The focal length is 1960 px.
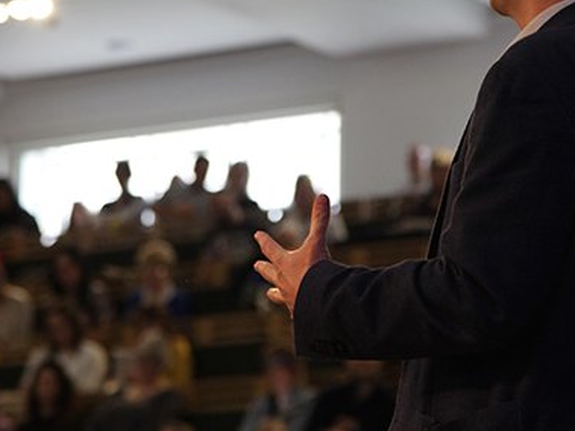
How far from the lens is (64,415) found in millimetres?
10134

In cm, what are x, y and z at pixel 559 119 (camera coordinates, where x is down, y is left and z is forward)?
(-10, -29, 213)

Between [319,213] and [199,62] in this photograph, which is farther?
[199,62]

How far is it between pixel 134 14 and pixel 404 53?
214cm

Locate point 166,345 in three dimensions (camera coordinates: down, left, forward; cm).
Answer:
(70, 65, 1053)

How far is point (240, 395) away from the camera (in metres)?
10.5

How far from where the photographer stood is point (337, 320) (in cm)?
218

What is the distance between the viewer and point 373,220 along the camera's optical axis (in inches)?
491

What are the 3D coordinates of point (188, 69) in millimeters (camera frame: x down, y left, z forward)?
(-1202, 810, 16055)

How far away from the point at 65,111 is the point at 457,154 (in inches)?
568

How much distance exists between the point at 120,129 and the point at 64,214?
33.7 inches

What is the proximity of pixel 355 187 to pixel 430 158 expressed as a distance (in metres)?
2.07

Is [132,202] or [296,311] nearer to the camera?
[296,311]

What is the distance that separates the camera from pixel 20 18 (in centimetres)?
1450

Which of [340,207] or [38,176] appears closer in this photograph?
[340,207]

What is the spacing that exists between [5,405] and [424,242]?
102 inches

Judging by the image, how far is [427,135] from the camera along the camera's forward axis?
15068 mm

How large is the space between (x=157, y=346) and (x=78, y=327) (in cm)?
86

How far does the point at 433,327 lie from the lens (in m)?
2.11

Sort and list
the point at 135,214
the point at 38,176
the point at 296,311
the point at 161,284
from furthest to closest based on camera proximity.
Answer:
the point at 38,176
the point at 135,214
the point at 161,284
the point at 296,311

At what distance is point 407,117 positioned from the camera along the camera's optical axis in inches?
596

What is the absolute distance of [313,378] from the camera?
34.5 ft

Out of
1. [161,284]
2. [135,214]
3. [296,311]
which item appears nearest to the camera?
[296,311]
